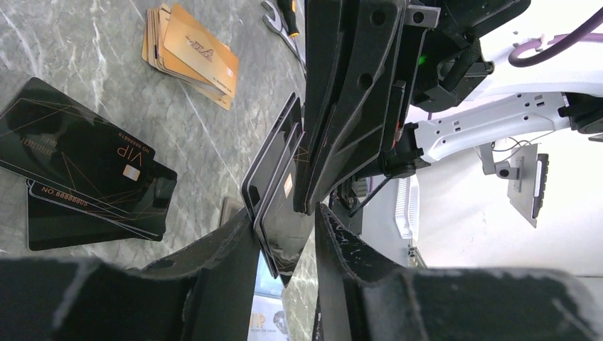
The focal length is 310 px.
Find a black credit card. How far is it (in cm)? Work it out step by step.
Pixel: (65, 148)
Edges: (53, 187), (95, 114)
Size in pixels = √((95 − 53)² + (187 − 114)²) = 84 px
Real size ≈ 5.5 cm
Distance = focal length × real size / size in pixels = 310 × 5.5 / 84 = 20.3 cm
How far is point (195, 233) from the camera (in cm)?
26.5
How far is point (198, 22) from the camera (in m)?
0.293
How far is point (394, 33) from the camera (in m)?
0.163
